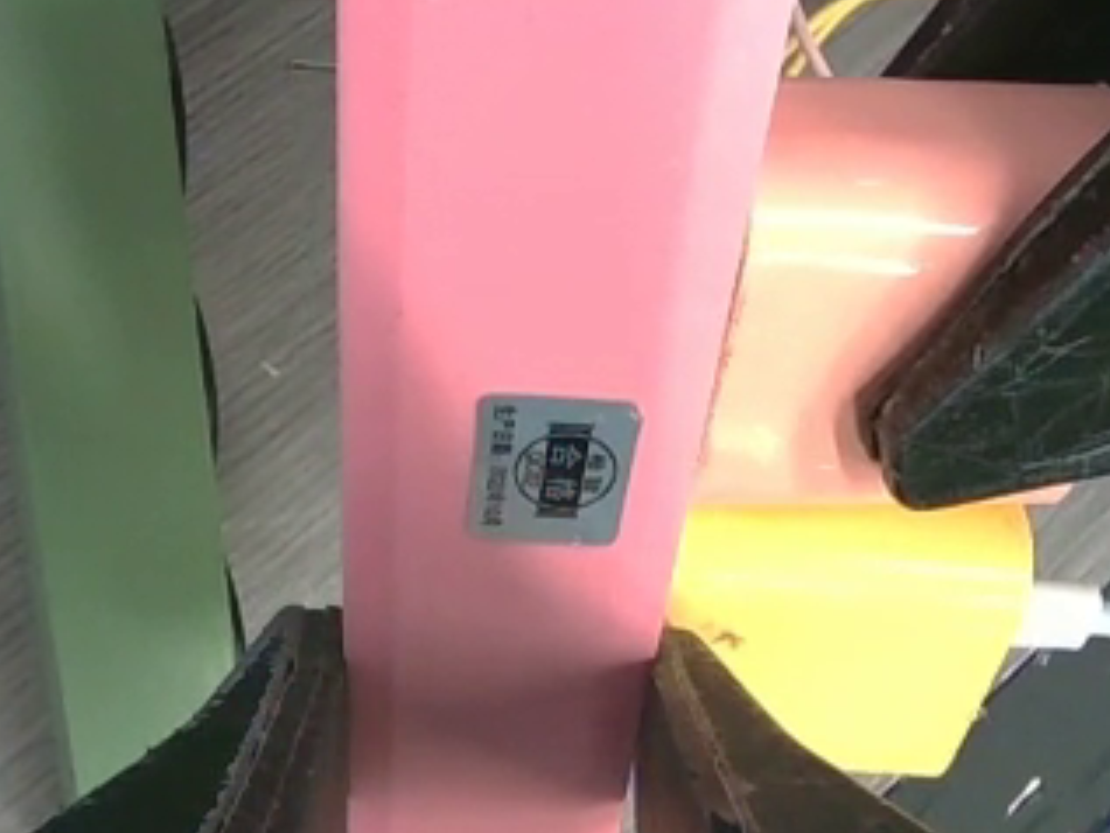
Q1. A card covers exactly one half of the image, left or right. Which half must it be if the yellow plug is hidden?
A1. right

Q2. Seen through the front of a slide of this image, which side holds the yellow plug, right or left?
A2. right

